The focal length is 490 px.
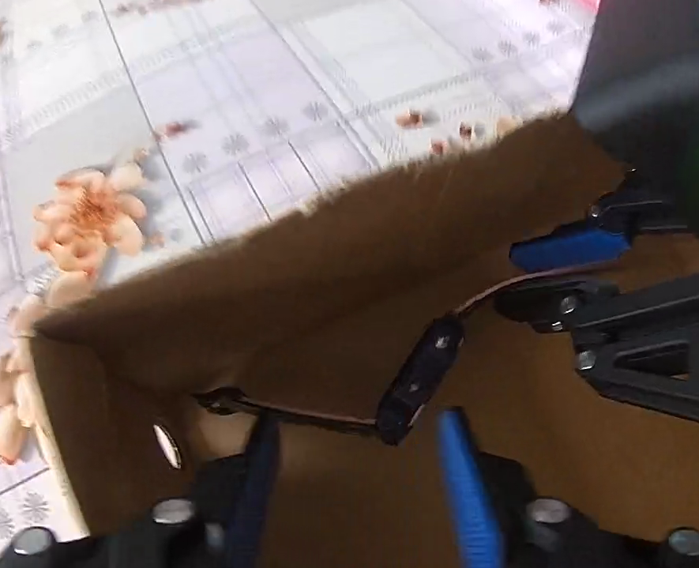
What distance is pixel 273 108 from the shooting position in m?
0.273

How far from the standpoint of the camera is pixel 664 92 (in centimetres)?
5.8

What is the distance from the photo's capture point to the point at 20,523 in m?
0.178

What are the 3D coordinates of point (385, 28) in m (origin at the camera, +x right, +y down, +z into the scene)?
(0.024, -0.180, 0.307)

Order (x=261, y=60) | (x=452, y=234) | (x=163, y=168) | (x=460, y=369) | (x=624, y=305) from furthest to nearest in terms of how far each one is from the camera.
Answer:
(x=261, y=60) > (x=163, y=168) > (x=460, y=369) > (x=452, y=234) > (x=624, y=305)

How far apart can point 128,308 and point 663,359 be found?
155 mm

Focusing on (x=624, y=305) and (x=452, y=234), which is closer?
(x=624, y=305)

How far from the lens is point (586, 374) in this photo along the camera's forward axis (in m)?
0.135

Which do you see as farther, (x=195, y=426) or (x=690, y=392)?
(x=195, y=426)

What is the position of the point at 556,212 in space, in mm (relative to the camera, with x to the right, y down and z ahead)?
(102, -36, 223)

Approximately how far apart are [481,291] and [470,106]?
12.6cm

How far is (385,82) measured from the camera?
286 millimetres

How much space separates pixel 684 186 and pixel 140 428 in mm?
176

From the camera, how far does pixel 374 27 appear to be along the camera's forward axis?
0.307 metres

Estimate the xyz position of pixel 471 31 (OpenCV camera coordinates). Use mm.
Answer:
(87, -183, 309)

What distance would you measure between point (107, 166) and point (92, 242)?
0.162 feet

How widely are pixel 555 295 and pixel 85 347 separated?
0.552 feet

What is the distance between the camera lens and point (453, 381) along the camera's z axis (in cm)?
21.9

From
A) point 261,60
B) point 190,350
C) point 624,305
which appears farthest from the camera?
point 261,60

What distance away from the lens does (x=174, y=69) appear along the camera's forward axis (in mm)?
283

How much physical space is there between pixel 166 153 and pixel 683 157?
0.845 ft

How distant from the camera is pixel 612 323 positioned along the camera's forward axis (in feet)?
0.457

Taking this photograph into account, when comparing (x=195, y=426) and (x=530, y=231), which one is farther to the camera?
(x=530, y=231)
